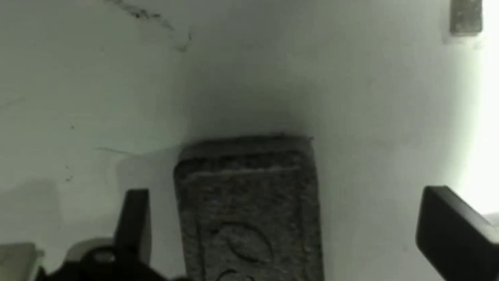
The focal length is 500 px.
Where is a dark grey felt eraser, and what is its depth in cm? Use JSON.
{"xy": [249, 216], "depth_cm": 17.7}
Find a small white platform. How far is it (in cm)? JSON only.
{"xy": [37, 107], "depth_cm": 21.1}
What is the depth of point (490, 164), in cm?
18.3
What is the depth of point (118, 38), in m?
0.200
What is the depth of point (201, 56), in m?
0.195
